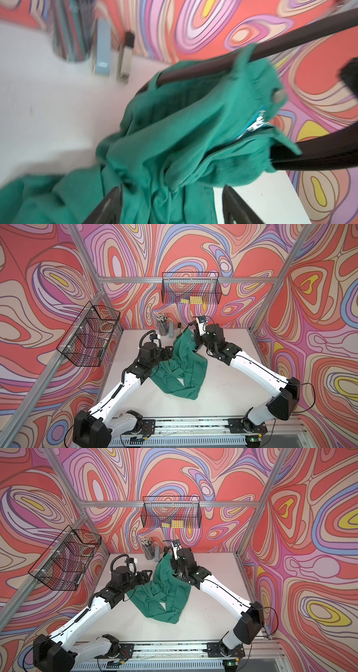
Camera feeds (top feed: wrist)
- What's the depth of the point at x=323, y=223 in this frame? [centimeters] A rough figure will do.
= 60
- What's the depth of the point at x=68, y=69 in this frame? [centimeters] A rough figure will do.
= 35
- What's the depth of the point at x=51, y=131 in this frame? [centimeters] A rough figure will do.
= 28
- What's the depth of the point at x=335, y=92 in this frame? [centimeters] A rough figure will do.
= 59
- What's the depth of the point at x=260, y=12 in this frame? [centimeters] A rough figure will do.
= 54
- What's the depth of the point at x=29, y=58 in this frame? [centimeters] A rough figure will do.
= 32
